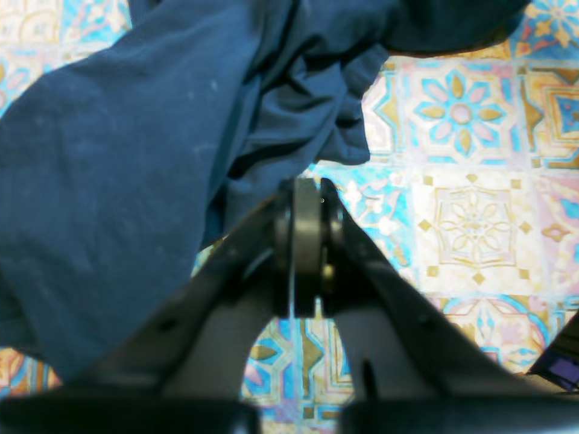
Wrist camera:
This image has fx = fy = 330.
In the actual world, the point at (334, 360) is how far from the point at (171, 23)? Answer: ~25.3 centimeters
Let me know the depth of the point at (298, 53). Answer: ~23.5 centimeters
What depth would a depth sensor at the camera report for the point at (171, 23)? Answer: ~22.4 centimeters
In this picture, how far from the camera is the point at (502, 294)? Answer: ~22.4 centimeters
